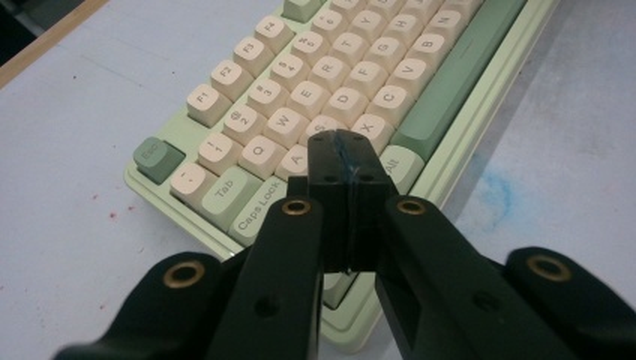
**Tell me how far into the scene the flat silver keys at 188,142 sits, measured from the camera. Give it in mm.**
not in the image

